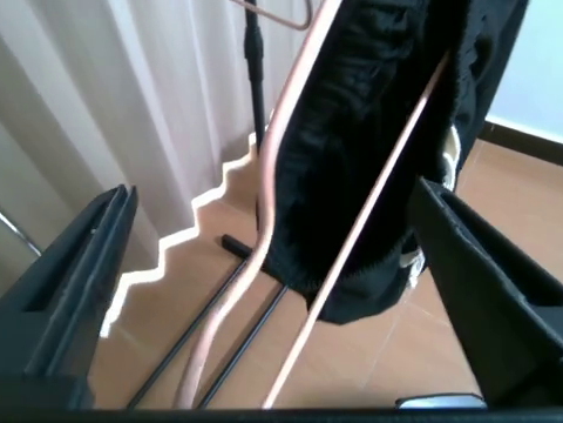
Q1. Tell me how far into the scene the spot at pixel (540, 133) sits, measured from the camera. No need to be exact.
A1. 178 cm.

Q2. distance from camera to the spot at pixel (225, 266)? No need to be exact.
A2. 131 cm.

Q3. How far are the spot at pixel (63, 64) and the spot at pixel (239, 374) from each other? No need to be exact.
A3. 93 cm.

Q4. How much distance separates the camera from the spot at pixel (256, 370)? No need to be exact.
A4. 113 cm.

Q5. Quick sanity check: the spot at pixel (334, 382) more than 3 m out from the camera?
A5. No.

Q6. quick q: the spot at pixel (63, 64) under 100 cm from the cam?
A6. Yes.

